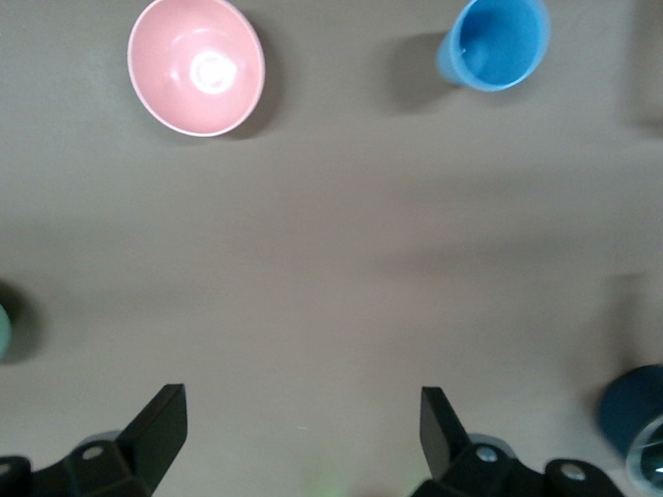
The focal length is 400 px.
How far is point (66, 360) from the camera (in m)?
0.569
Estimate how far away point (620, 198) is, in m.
0.514
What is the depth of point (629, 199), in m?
0.514
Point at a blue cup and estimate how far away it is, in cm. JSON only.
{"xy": [495, 44], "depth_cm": 42.7}
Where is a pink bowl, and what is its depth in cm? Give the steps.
Location: (197, 59)
Edges: (128, 68), (264, 68)
Span in the image = 264 − 128 = 136 px
True span ≈ 14.1 cm
Distance from the camera = focal length × true span ÷ span in the image = 400 × 14.1 ÷ 136 = 41.5 cm
